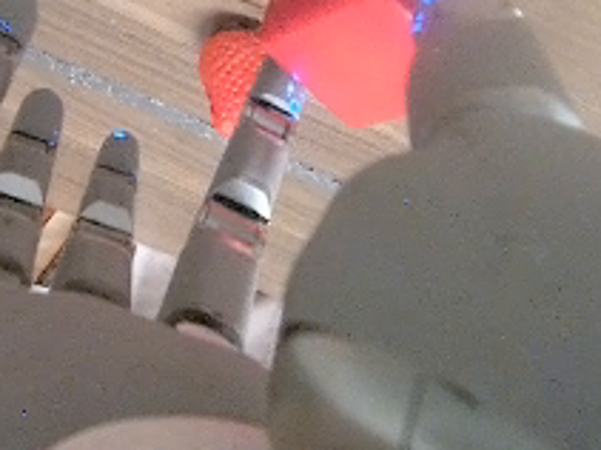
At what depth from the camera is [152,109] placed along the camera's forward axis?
1.228 ft

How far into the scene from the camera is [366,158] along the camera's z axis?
15.00 inches

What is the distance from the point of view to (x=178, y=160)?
1.407 feet

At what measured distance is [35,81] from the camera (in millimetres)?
367

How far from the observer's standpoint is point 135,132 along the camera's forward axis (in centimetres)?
40.2

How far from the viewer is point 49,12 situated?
0.991ft

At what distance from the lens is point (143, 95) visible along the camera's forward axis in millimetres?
360

